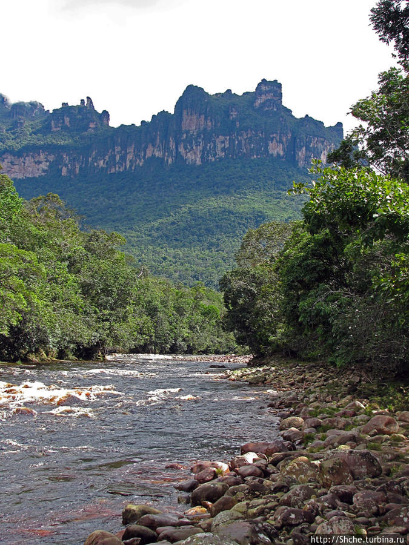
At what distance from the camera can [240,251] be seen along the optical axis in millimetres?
41719

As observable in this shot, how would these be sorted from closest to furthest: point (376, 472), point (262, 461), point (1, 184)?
point (376, 472)
point (262, 461)
point (1, 184)

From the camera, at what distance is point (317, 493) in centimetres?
486

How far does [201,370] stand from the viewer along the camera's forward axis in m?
29.4

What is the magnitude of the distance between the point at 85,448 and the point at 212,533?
4515mm

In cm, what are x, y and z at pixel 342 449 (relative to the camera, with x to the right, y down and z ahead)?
(207, 267, 613)

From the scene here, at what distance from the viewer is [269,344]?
107ft

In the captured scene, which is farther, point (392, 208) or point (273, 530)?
point (392, 208)

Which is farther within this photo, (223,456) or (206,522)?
(223,456)

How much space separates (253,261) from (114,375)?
21.5 meters

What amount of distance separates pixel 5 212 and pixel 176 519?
3351cm

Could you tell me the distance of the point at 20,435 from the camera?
27.9 ft

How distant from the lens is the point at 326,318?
52.3 feet

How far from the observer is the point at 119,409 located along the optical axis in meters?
12.0

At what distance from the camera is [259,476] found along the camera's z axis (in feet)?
19.8

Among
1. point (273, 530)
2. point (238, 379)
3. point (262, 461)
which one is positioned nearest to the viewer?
point (273, 530)

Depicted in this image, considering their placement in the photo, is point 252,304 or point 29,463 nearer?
point 29,463

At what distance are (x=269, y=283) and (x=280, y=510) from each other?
27.5m

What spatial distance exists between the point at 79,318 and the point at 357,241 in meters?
24.7

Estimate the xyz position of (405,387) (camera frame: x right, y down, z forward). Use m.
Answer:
(5.87, 3.36, 11.89)

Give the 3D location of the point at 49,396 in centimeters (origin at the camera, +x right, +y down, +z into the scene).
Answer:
(-487, 391, 1277)

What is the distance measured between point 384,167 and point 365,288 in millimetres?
4343

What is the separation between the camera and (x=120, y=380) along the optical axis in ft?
63.3
